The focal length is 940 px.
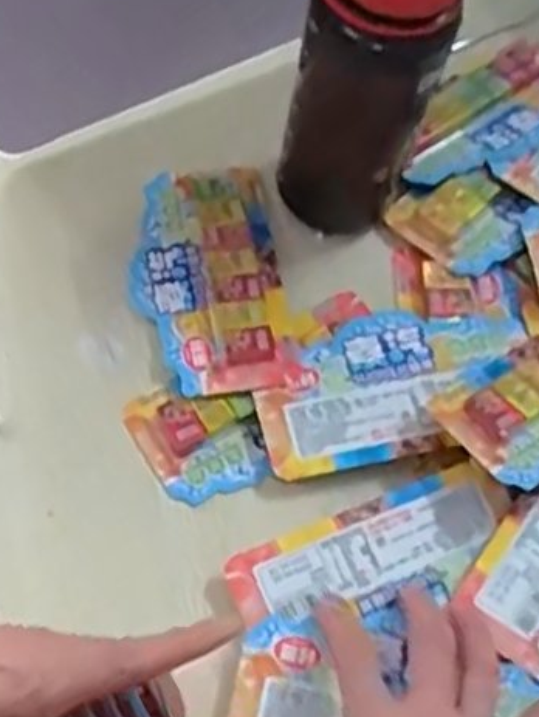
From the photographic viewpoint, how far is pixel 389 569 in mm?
438

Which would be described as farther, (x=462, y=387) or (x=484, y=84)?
(x=484, y=84)

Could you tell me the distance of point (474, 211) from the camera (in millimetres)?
535

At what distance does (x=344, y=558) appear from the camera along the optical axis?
0.436 meters

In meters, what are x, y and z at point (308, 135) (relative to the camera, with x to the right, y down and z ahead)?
(0.019, -0.110, 0.480)

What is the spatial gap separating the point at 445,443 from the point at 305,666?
0.131 metres

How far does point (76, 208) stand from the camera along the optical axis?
52.2cm

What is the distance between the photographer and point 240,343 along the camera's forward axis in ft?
1.567

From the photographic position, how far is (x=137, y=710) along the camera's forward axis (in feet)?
1.138

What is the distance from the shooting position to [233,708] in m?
0.398

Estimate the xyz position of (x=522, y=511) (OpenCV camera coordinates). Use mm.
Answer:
(123, 75, 453)

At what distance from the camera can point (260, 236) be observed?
0.518 metres

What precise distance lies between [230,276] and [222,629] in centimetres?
21.5

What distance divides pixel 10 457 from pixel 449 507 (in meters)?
0.216

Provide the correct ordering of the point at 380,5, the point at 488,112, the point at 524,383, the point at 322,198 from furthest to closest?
1. the point at 488,112
2. the point at 322,198
3. the point at 524,383
4. the point at 380,5

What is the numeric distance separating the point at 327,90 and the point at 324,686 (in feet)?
0.900

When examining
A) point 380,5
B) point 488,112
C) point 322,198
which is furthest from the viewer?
point 488,112

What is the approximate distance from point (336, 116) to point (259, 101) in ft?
0.360

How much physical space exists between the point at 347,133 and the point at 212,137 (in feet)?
0.354

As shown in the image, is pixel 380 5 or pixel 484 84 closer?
pixel 380 5

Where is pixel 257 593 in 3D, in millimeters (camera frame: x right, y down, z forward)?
(-5, 109, 424)

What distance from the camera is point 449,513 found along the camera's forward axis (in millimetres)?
453

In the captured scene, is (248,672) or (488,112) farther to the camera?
(488,112)
